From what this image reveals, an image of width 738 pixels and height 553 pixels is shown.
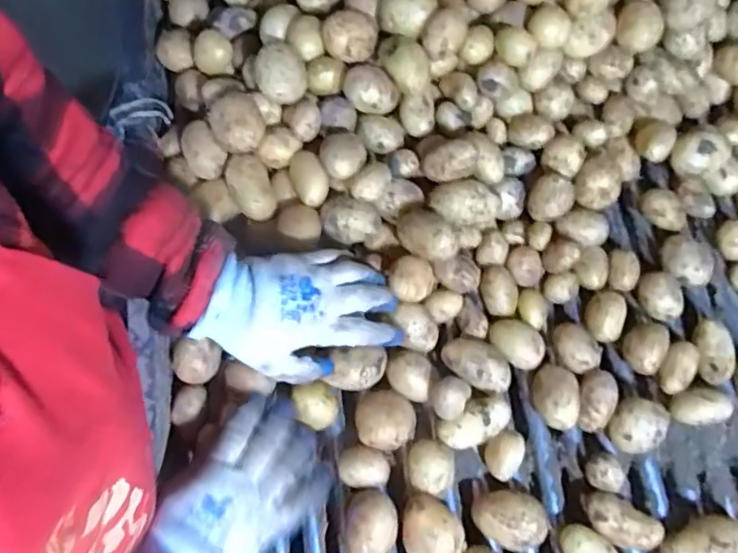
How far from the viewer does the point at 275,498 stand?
19.02 inches

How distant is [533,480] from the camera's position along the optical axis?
0.57 m

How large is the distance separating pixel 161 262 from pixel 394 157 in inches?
9.79

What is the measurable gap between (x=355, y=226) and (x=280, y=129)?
0.405 ft

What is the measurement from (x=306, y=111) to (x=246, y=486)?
333mm

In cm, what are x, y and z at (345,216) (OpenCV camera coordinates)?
(-2.2, -5.5, 54.7)

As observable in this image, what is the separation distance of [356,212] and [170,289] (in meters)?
0.19

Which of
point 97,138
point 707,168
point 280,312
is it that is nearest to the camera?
point 97,138

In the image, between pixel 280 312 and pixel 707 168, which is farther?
pixel 707 168

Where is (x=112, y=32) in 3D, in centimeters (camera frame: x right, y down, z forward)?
(-27.1, -25.8, 61.8)

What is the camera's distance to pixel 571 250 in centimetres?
56.0

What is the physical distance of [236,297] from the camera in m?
0.47

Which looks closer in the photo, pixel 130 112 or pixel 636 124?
pixel 130 112

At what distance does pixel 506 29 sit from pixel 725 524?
1.539 ft

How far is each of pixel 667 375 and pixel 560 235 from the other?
6.31 inches

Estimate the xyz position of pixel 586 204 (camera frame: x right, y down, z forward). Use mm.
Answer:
(207, -70, 594)

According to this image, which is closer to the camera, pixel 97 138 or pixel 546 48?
pixel 97 138

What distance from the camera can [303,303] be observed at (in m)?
0.48

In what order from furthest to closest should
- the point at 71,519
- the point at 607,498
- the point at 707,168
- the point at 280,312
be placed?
the point at 707,168 → the point at 607,498 → the point at 280,312 → the point at 71,519

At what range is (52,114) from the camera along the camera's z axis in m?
0.39

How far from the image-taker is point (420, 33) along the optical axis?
1.872ft

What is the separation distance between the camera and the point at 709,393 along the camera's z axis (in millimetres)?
559

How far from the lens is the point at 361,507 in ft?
1.65
